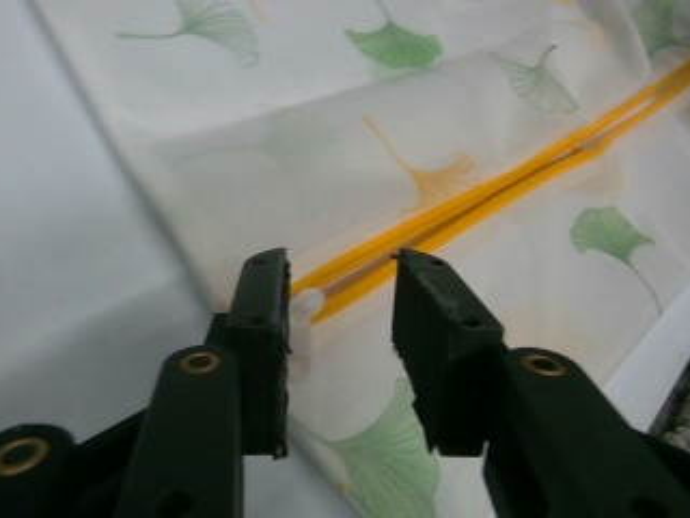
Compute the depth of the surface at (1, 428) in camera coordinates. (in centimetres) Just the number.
10.5
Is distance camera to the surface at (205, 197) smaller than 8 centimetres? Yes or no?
No
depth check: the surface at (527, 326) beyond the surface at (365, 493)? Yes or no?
Yes
